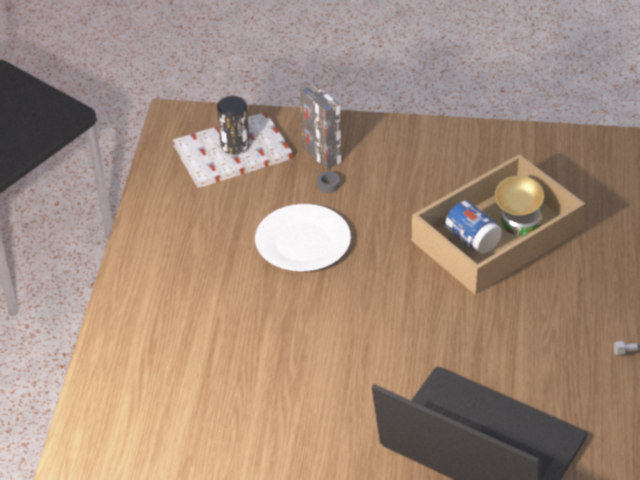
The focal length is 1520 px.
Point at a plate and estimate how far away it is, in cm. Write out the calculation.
Position in the image: (302, 237)
Opposite edges: (256, 237), (349, 237)
Span in pixels = 349 - 256 = 93 px
Physical span ~ 19.5 cm
Depth = focal length * physical span / span in pixels = 1520 * 19.5 / 93 = 318.7 cm
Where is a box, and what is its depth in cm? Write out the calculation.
Position in the image: (320, 126)
Opposite edges: (319, 88), (322, 164)
Span in pixels = sqrt((322 - 319)**2 + (164 - 88)**2) = 76 px
Physical span ~ 17.6 cm
Depth = focal length * physical span / span in pixels = 1520 * 17.6 / 76 = 352.0 cm
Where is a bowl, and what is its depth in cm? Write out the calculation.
Position in the image: (519, 195)
Opposite edges: (495, 195), (543, 195)
Span in pixels = 543 - 495 = 48 px
Physical span ~ 10.0 cm
Depth = focal length * physical span / span in pixels = 1520 * 10.0 / 48 = 316.7 cm
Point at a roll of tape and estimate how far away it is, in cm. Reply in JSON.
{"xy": [328, 177], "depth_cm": 332.7}
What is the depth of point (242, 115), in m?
3.301
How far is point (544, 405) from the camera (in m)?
2.871
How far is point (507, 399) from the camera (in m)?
2.868
